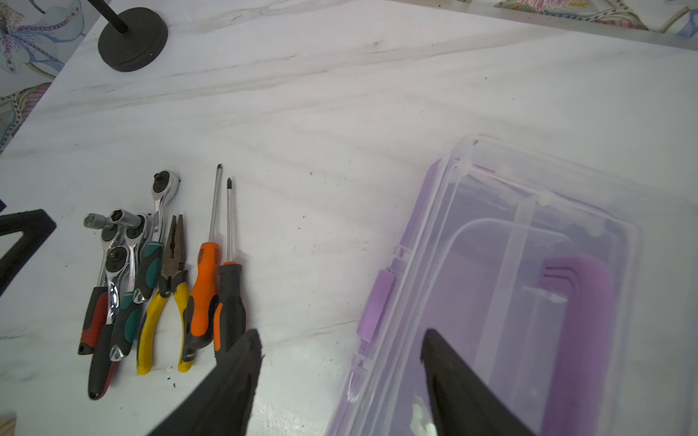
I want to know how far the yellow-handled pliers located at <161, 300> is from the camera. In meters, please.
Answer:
Around 0.277 m.
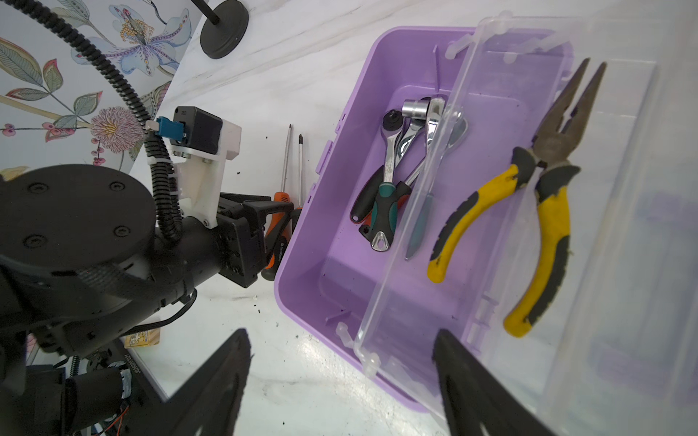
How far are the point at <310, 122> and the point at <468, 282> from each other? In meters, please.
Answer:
The distance is about 0.265 m.
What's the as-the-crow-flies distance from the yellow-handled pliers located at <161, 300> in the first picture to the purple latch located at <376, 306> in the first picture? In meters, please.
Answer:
Looks like 0.251 m.
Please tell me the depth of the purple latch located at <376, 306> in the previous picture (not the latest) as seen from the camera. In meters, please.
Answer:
About 0.179 m.
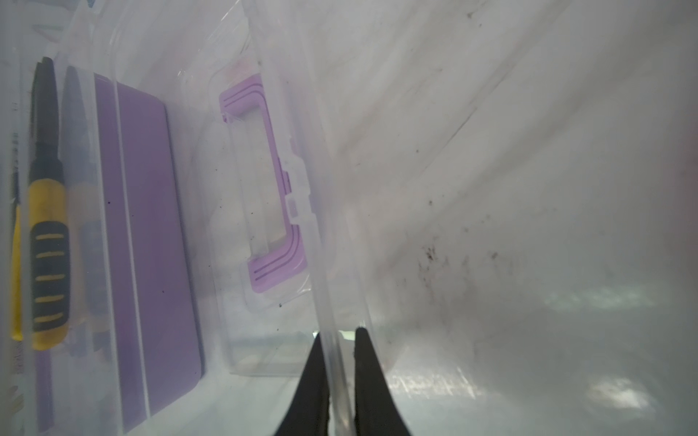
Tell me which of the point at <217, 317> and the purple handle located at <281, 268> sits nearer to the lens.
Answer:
The purple handle located at <281, 268> is closest.
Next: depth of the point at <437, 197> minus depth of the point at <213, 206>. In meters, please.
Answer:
Looks like -0.078 m.
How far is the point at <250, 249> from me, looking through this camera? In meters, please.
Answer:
0.167 m.
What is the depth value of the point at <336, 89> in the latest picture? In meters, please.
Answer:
It's about 0.135 m away.
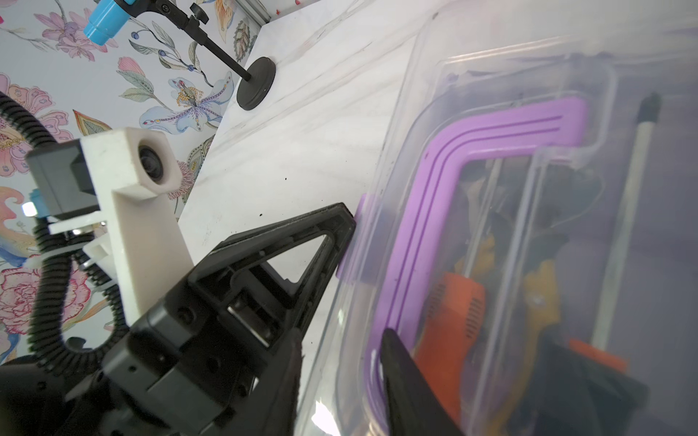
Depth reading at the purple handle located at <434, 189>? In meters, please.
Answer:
Estimated at 0.101 m.
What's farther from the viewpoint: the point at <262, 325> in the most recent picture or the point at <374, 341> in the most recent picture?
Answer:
It would be the point at <262, 325> in the most recent picture.
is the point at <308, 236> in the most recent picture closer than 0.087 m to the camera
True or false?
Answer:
False.
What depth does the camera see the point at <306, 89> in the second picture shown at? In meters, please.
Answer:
0.359 m from the camera.
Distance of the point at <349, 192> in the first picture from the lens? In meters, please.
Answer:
I'd estimate 0.293 m.
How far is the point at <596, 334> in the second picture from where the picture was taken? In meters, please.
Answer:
I'd estimate 0.181 m.
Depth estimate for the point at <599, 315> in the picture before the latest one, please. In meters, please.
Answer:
0.083 m or so.
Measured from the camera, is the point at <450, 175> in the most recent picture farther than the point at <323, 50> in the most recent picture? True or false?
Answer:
False.
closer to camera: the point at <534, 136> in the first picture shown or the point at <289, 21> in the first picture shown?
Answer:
Closer: the point at <534, 136> in the first picture shown
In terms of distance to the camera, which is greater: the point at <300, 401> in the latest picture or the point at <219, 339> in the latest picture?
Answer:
My answer is the point at <300, 401> in the latest picture.
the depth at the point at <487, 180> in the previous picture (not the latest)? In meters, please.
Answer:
Somewhere near 0.099 m.
